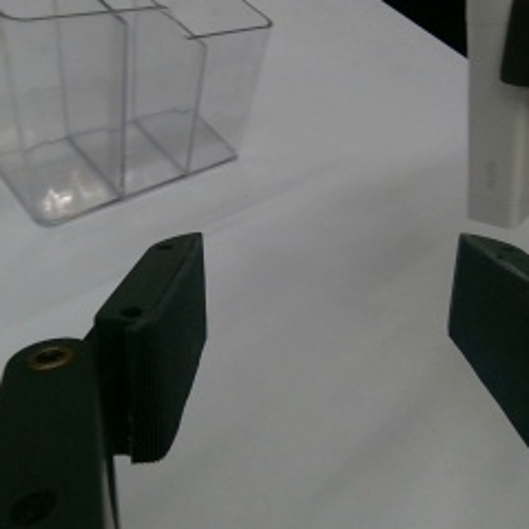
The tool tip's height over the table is 0.11 m.
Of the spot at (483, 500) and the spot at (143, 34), the spot at (143, 34) is higher.
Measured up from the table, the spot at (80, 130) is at 0.05 m.
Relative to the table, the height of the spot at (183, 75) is 0.07 m.
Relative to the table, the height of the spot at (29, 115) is 0.07 m.
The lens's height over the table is 0.19 m.
